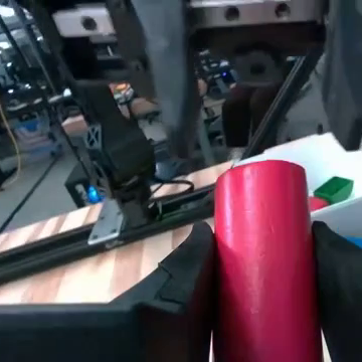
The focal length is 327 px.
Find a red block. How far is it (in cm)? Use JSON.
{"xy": [266, 255], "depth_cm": 8.4}
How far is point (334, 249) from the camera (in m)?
0.083
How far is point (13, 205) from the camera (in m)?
3.321
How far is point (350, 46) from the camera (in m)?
0.091
